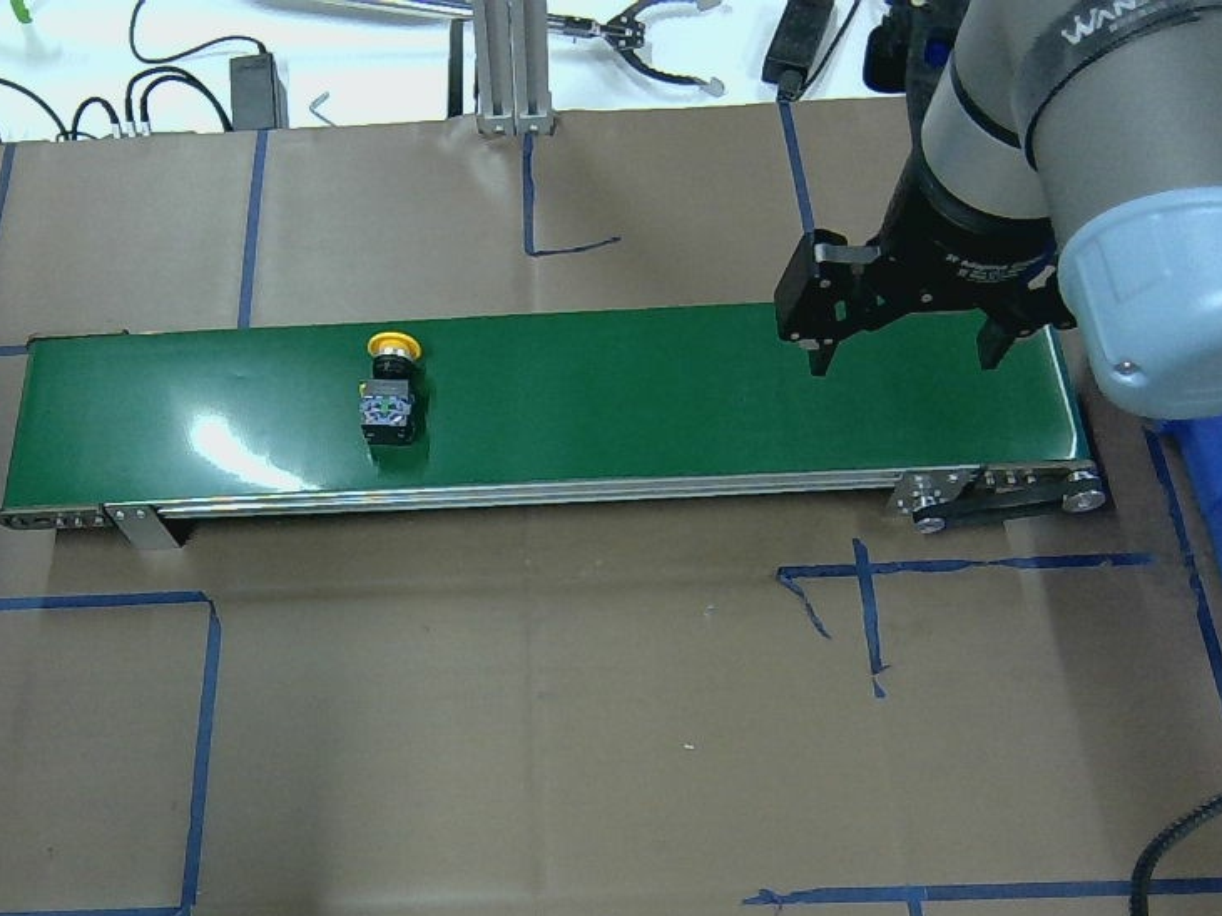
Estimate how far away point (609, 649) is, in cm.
86.3
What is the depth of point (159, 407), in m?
0.891
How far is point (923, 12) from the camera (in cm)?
51.2
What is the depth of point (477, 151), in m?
1.063
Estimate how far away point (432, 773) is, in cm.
83.1
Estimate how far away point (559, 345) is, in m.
0.894
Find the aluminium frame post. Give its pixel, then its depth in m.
(514, 101), 1.038 m
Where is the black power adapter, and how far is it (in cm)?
(259, 96), 120.9 cm
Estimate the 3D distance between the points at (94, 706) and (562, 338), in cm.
44.7
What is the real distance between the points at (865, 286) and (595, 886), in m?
0.425
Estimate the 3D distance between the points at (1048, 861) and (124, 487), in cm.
69.9
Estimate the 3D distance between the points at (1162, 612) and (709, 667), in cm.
33.0
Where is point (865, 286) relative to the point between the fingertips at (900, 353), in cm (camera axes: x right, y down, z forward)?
-4.1, -1.7, -7.2
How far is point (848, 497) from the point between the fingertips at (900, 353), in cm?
26.0
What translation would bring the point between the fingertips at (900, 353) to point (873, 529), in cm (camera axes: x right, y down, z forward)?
6.2, 8.1, 24.7
